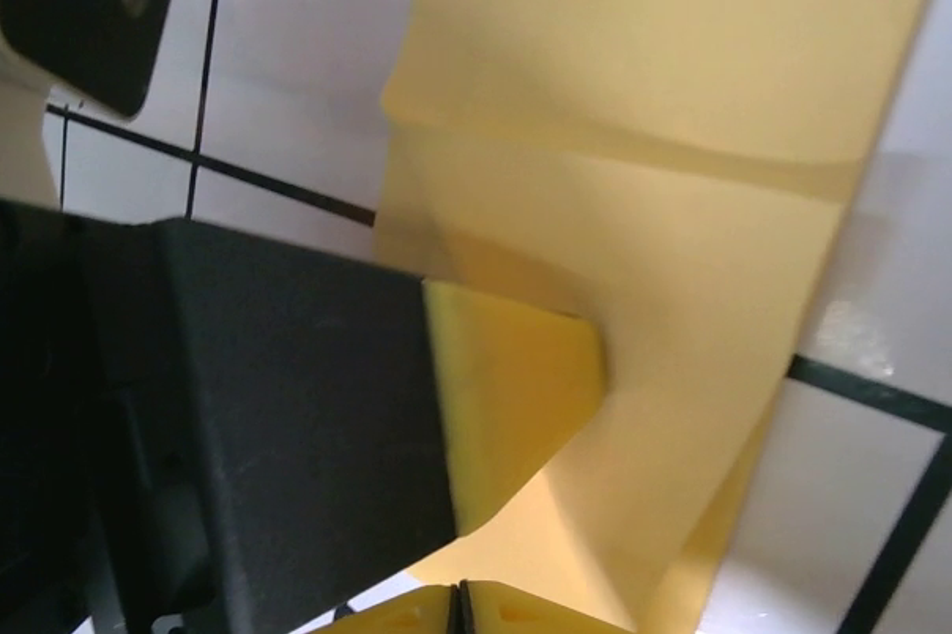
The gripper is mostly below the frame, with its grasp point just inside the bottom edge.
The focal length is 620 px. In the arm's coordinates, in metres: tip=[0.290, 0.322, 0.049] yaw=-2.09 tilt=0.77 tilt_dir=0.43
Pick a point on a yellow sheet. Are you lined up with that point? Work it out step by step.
Yellow sheet: at (639, 166)
Spot straight below the gripper: (578, 551)
Offset right in the image ≈ 0.015 m
Offset up in the image ≈ 0.071 m
Image right, in the arm's axes = (cos(yaw), sin(yaw)) = (cos(-2.09), sin(-2.09)) = (-0.496, -0.868)
Image up, in the arm's axes = (-sin(yaw), cos(yaw)) = (0.868, -0.496)
Move = offset right * image right + offset up * image up = 0.015 * (-0.496, -0.868) + 0.071 * (0.868, -0.496) = (0.054, -0.048) m
Goal = tip + move = (0.290, 0.322) + (0.054, -0.048) = (0.344, 0.274) m
Length of the move = sqrt(0.054^2 + (-0.048)^2) = 0.072 m
Lined up (within 0.02 m)? 0.072 >= 0.02, so no
